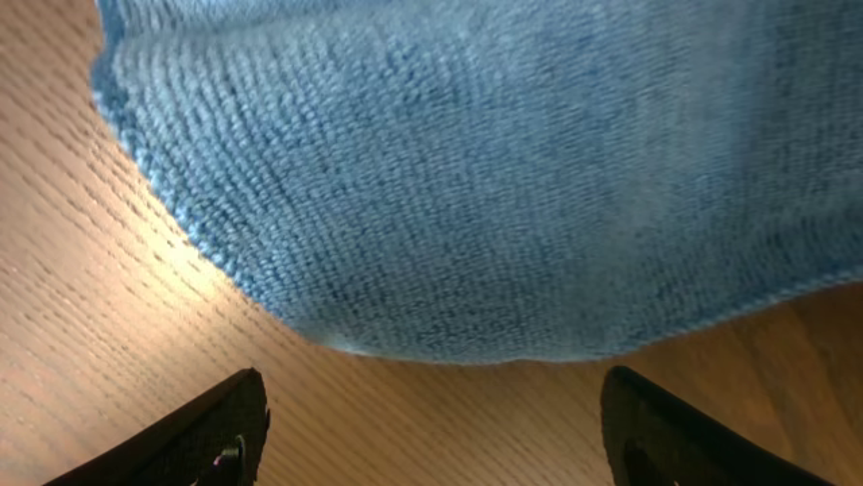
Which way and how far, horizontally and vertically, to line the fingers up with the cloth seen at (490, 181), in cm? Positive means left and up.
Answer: [-1.5, 4.1]
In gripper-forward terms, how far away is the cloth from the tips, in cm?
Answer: 2.8
